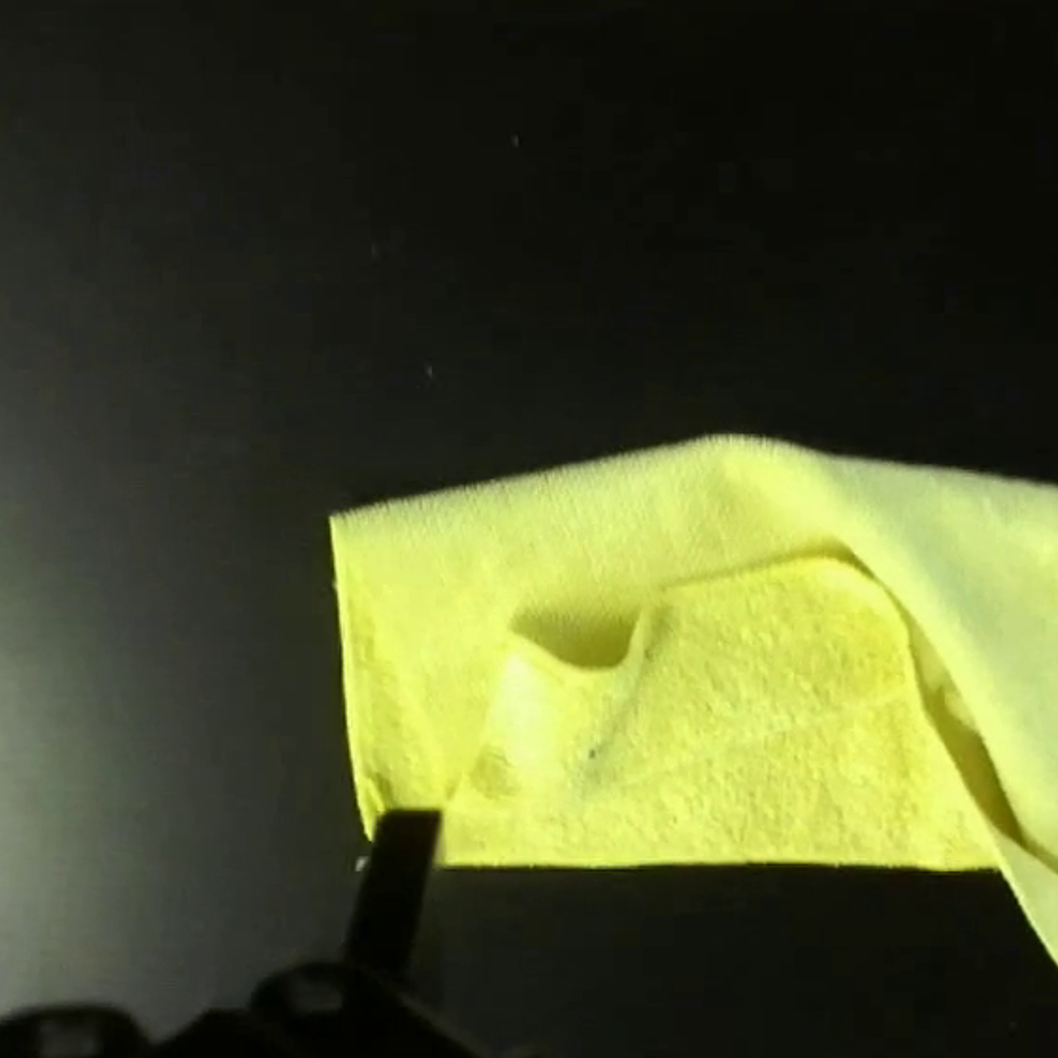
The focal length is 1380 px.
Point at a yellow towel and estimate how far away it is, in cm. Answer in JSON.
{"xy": [725, 647], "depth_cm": 46.6}
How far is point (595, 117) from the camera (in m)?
0.42
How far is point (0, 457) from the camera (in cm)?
44.4
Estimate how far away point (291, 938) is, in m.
0.51
